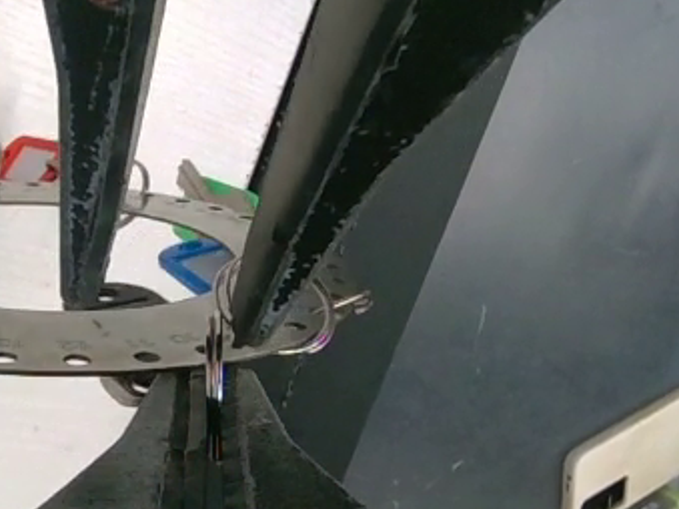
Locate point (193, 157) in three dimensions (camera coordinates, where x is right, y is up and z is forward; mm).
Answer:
(-66, 43, 384)

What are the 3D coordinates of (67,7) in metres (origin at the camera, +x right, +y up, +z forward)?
(-0.028, 0.025, 0.086)

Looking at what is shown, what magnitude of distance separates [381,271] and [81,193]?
37.6 cm

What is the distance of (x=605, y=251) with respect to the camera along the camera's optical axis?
1.948 feet

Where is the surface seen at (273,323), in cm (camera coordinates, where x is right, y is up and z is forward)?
(-1.0, -1.0, 12.4)

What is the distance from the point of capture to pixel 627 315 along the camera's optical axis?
2.075 feet

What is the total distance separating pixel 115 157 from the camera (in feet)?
0.33

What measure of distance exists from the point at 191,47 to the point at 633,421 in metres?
0.46

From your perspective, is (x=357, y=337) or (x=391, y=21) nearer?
(x=391, y=21)

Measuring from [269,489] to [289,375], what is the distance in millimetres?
373

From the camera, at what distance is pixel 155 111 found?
0.37 m

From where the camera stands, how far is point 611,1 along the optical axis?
520 mm

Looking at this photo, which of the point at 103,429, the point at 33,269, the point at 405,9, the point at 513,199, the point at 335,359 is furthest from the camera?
the point at 513,199

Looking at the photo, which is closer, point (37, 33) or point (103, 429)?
point (37, 33)

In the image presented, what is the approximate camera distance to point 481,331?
0.54 meters

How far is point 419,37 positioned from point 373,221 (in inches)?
14.75

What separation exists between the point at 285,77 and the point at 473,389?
25.1cm

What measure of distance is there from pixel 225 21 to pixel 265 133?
56 mm

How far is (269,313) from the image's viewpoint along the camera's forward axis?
12.1 cm

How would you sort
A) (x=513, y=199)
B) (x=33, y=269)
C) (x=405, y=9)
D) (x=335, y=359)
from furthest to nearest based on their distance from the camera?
(x=513, y=199) → (x=335, y=359) → (x=33, y=269) → (x=405, y=9)

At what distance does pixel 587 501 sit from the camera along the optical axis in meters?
0.66

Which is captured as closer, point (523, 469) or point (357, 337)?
point (357, 337)

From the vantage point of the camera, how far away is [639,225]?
1.989 feet
